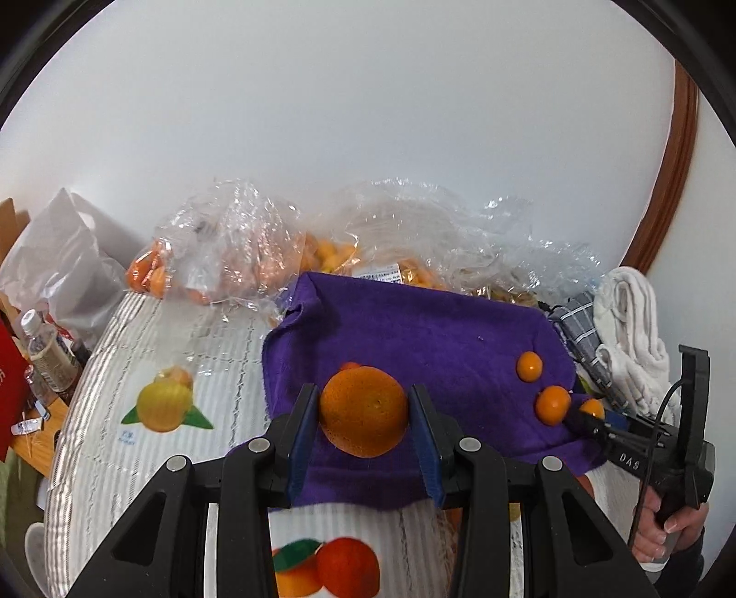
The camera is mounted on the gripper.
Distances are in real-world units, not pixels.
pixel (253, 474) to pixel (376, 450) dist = 0.057 m
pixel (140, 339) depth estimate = 0.223 m
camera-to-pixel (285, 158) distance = 0.316 m
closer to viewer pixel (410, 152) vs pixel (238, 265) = pixel (238, 265)
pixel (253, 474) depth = 0.062 m
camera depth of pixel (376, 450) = 0.106 m
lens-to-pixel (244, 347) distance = 0.253 m
